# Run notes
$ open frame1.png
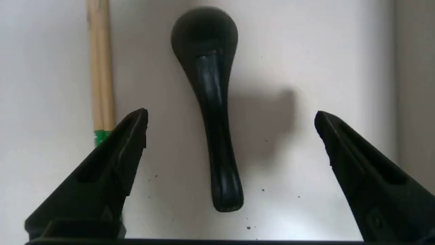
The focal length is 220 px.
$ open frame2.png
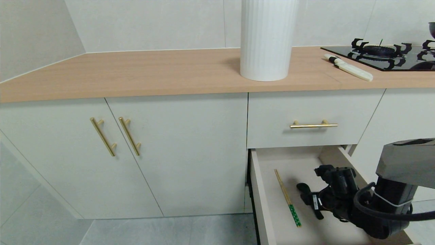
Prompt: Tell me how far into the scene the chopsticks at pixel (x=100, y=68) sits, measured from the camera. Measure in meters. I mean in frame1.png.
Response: 0.163 m

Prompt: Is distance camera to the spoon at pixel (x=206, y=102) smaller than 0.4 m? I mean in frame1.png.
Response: yes

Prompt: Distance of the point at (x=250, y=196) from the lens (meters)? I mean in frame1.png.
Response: 0.166 m

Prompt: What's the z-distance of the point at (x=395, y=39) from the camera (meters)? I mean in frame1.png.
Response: 0.161 m

